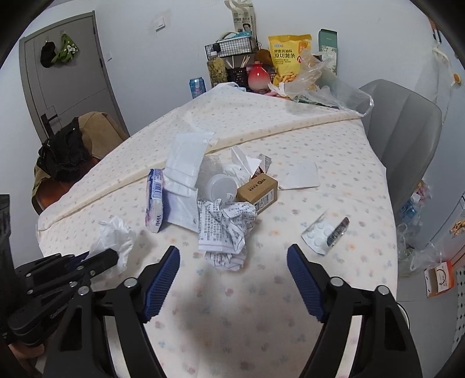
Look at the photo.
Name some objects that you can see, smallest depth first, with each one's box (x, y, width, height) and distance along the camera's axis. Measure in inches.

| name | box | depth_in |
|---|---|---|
| pill blister pack | [301, 213, 34, 43] | 7.0 |
| small brown cardboard box | [237, 173, 41, 40] | 7.7 |
| blue drink can | [189, 77, 17, 22] | 25.0 |
| red vase | [248, 62, 23, 31] | 25.4 |

